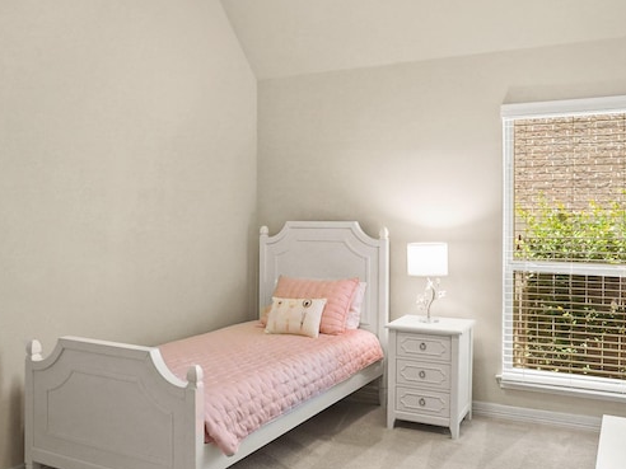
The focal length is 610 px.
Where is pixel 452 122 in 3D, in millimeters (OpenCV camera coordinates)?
(937, -753, 4088)

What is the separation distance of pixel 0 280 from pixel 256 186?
7.20 feet

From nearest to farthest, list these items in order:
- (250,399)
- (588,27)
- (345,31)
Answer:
(250,399), (588,27), (345,31)

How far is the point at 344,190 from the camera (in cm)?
451

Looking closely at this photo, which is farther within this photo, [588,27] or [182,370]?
[588,27]

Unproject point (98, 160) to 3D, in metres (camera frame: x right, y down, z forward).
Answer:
(-1.20, -0.41, 3.52)

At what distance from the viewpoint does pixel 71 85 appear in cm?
336

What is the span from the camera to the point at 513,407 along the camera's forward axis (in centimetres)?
393

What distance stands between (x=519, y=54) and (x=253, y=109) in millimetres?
2034

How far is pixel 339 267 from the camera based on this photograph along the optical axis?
4.41 metres

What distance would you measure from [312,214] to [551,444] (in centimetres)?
227

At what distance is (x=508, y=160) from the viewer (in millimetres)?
3937

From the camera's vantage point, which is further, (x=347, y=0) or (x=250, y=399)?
(x=347, y=0)

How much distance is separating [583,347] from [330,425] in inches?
65.7

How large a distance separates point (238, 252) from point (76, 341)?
6.44ft

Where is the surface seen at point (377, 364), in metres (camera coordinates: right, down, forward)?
(0.44, 0.89, 4.21)

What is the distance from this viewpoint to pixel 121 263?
3.67 m

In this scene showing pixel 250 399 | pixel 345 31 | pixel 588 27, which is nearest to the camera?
pixel 250 399

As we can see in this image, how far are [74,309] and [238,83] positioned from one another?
2118mm

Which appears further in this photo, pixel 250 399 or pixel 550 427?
pixel 550 427

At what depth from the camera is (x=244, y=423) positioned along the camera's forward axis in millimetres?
2774

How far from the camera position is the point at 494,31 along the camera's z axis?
382 centimetres

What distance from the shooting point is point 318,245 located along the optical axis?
4.47 m
